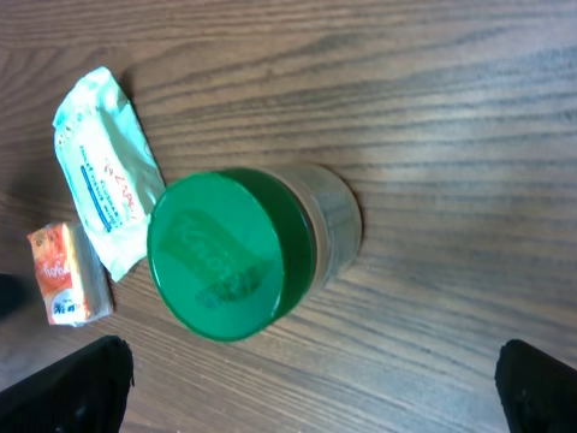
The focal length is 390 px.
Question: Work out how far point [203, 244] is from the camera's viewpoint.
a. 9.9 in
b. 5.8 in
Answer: b.

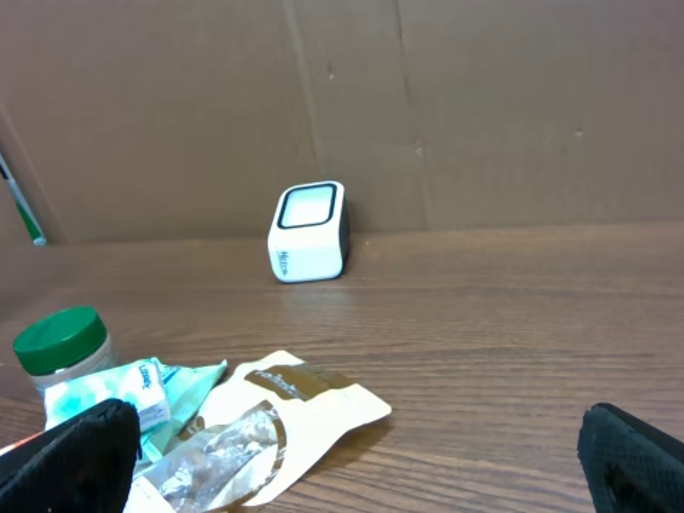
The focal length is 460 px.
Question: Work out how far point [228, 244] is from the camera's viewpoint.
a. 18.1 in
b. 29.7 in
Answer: b.

